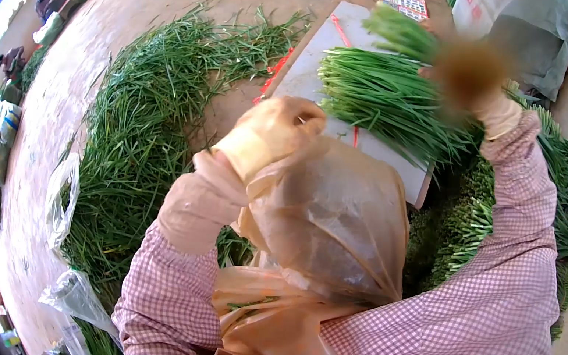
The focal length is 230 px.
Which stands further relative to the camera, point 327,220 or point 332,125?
point 332,125

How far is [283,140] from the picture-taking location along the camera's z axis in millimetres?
231

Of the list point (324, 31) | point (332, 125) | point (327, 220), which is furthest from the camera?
point (324, 31)

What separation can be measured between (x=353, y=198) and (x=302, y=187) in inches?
2.49

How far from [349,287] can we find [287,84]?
1.300 feet

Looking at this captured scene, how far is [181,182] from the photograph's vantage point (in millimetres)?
205

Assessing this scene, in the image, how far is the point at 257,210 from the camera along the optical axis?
1.079 ft

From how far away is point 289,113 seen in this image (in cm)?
24.1

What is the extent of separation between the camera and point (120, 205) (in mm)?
607

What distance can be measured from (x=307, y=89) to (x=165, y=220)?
1.213 feet

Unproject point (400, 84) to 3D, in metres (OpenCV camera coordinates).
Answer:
(0.217, -0.175, 0.356)

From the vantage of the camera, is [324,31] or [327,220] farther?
[324,31]

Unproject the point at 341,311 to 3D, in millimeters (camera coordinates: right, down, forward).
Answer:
(80, 195, 276)

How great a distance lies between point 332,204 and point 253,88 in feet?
2.224

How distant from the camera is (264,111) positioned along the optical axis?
0.234m

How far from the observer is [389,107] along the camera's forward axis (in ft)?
1.170

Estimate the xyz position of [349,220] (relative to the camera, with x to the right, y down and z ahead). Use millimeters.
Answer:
(80, 53, 265)

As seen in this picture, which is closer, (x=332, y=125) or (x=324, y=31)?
(x=332, y=125)

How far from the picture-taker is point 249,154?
209 mm

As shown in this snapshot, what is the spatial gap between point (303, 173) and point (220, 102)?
66.7 cm

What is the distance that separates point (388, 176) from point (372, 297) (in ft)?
0.606

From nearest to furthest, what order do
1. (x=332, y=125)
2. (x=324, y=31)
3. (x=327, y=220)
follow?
(x=327, y=220), (x=332, y=125), (x=324, y=31)

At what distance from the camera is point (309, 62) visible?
0.450m
